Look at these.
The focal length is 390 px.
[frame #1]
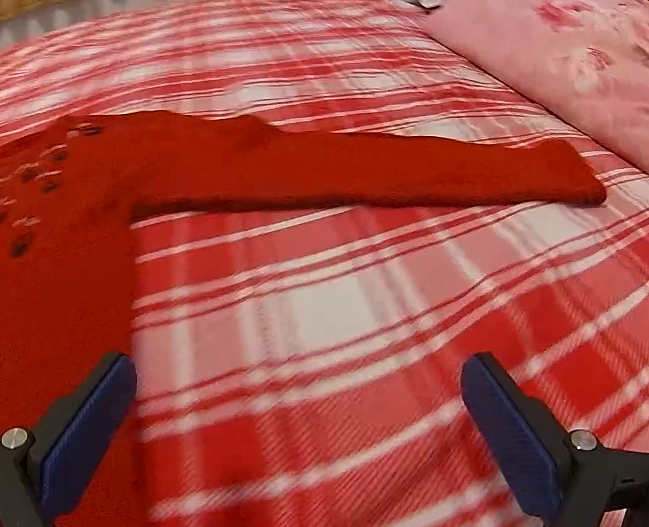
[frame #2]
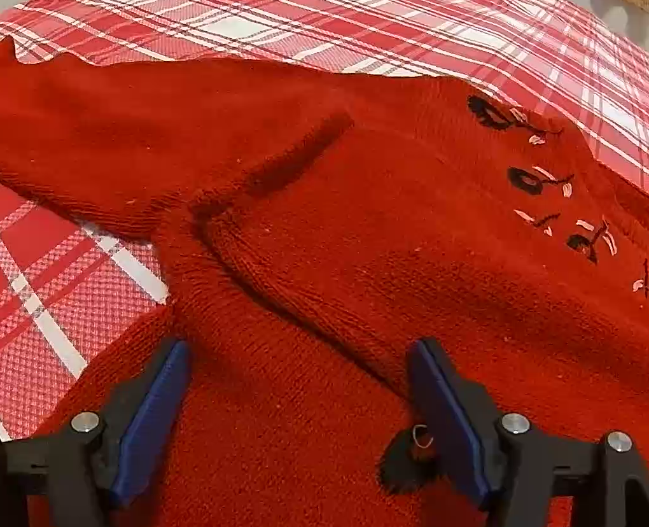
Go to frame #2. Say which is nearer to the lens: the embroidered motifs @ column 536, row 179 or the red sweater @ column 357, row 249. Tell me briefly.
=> The red sweater, by the look of it.
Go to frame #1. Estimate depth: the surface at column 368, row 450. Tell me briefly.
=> Estimated at 14.9 cm.
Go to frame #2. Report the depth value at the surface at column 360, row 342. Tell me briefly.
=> 11.1 cm from the camera.
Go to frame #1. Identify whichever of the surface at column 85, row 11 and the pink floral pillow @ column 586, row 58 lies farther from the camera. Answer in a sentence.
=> The surface at column 85, row 11 is further away.
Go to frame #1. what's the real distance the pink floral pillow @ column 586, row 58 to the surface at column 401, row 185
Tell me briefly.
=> Around 36.9 cm, point to point.
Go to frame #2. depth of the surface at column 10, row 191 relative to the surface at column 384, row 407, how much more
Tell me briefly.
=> 3.8 cm more distance.
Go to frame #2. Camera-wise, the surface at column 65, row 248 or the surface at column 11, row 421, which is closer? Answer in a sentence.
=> The surface at column 11, row 421 is closest.
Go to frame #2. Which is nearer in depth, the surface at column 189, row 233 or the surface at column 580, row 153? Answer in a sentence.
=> The surface at column 189, row 233 is closer to the camera.
